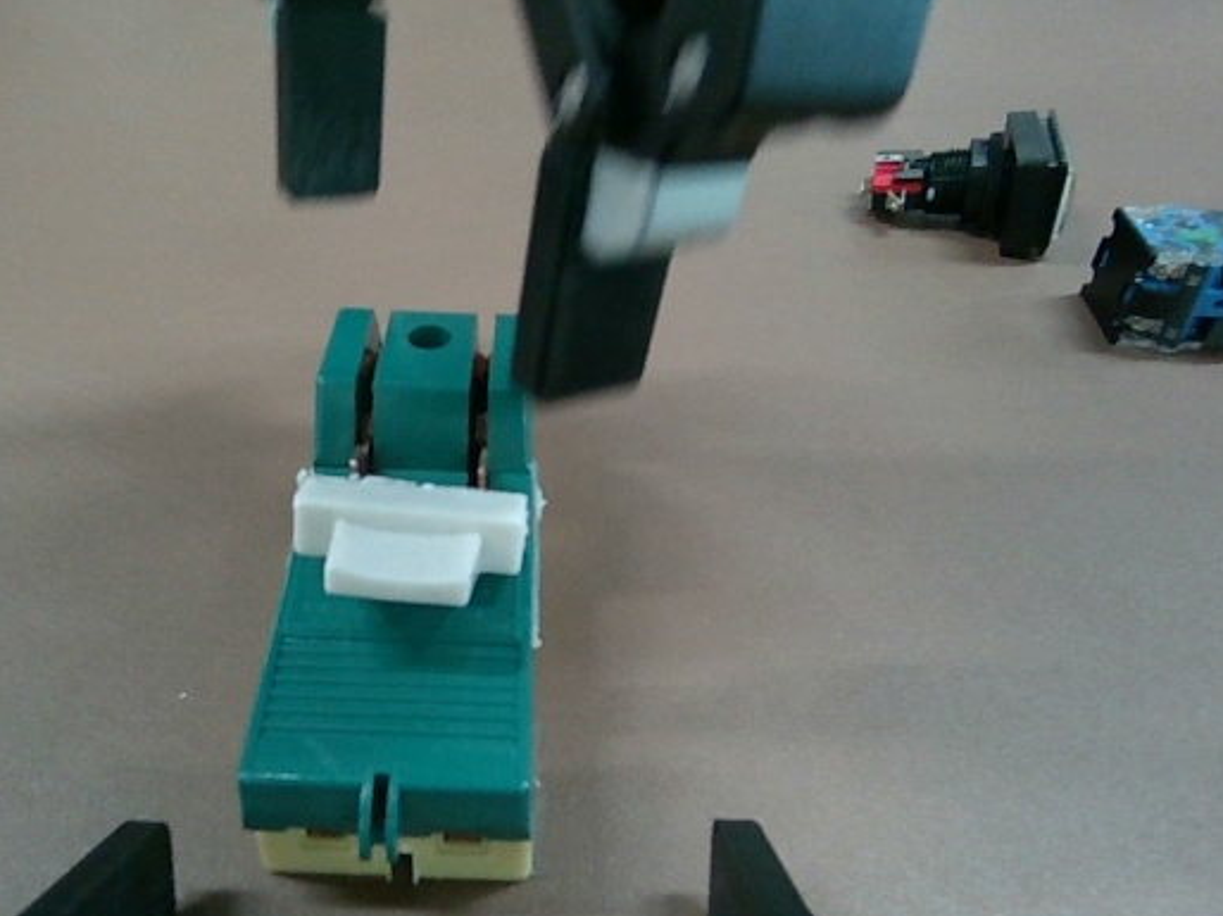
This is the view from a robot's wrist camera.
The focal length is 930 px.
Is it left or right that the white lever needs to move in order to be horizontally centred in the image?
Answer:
Right
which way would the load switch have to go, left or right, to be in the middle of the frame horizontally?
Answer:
Right
